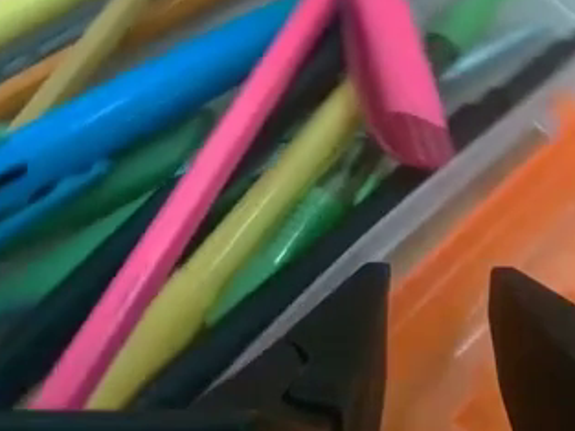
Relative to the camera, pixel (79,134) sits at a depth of 5.8 inches.
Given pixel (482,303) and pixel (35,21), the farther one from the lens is pixel (35,21).
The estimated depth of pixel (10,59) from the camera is 6.8 inches.
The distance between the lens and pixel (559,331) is 2.9 inches.
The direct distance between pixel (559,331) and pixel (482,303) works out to 2.6 inches.
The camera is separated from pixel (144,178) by 6.0 inches.
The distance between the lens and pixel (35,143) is 5.7 inches.
